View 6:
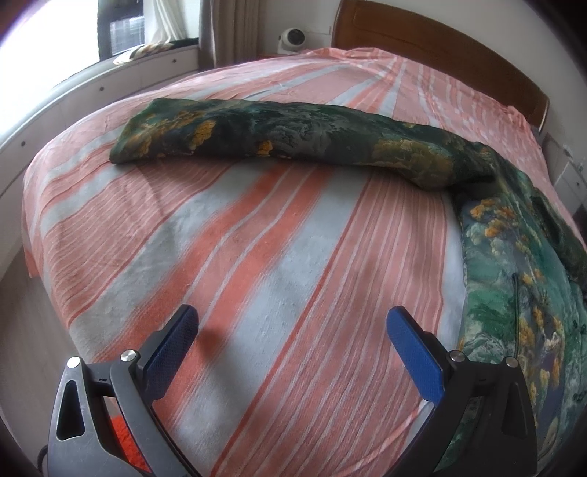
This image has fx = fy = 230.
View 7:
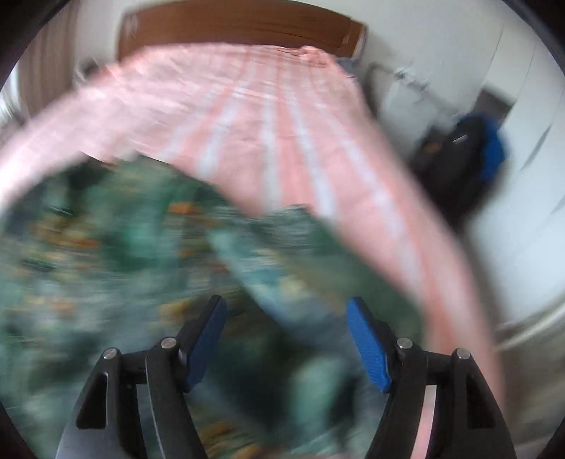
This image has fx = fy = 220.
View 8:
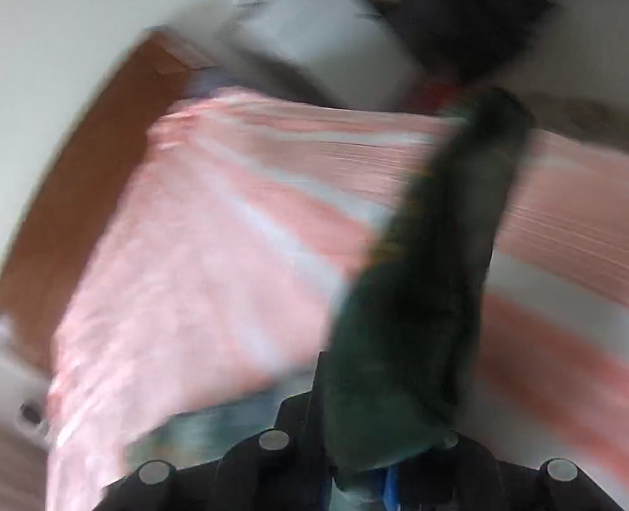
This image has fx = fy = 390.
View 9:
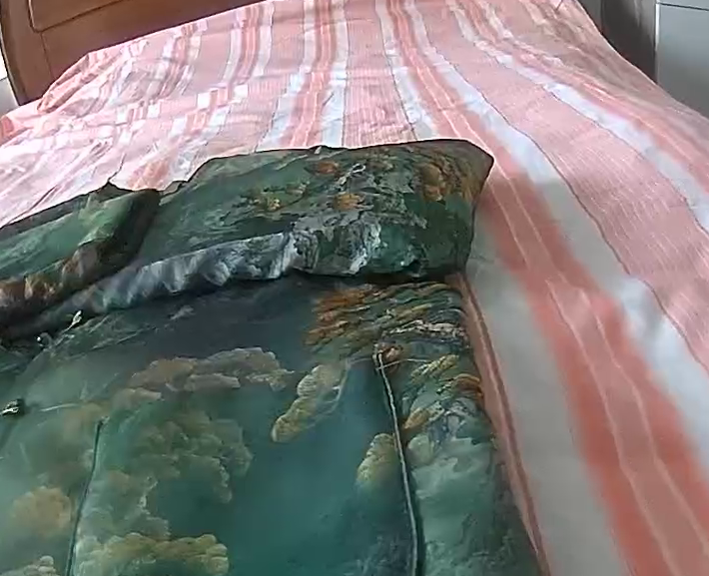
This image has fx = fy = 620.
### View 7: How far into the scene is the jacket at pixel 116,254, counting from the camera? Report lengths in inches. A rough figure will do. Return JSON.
{"value_in": 7}

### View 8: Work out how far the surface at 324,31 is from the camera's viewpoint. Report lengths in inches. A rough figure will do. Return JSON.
{"value_in": 55}

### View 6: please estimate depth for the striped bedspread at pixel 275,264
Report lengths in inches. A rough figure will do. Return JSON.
{"value_in": 5}

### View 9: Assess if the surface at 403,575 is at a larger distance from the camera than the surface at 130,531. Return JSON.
{"value": false}

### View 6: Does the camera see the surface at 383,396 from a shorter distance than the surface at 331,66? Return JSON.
{"value": true}

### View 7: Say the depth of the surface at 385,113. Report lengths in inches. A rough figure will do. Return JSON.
{"value_in": 44}

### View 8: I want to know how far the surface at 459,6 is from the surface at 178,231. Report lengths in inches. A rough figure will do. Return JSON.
{"value_in": 49}

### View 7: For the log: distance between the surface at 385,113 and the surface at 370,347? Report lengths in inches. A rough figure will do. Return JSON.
{"value_in": 59}

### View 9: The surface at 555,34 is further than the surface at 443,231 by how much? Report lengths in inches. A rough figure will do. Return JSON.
{"value_in": 39}

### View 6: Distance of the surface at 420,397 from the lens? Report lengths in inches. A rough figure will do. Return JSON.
{"value_in": 3}

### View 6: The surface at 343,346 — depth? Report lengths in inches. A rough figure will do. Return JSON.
{"value_in": 4}

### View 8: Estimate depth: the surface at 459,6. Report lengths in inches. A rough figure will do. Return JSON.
{"value_in": 45}

